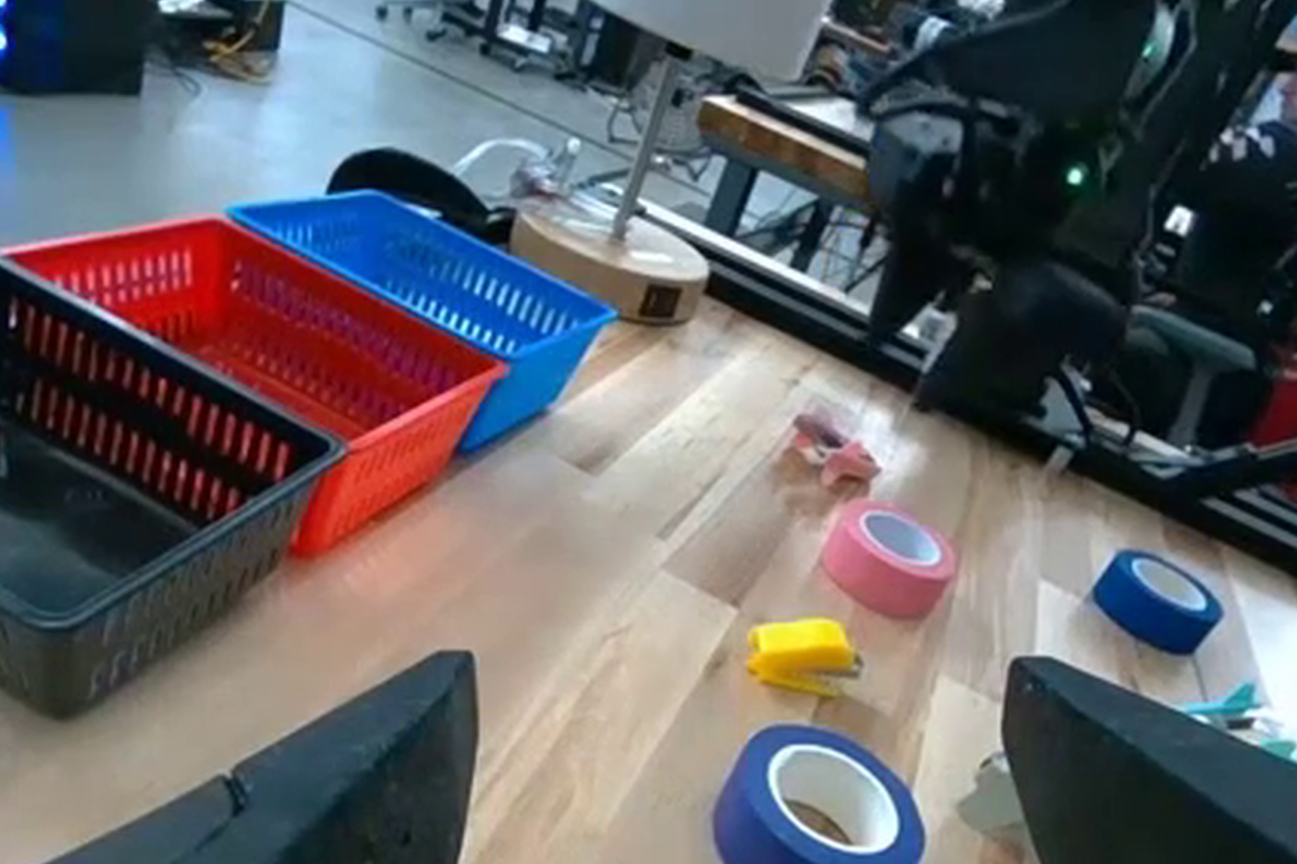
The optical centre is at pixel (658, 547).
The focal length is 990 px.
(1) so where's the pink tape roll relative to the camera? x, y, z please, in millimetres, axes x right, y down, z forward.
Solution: [107, 5, 457]
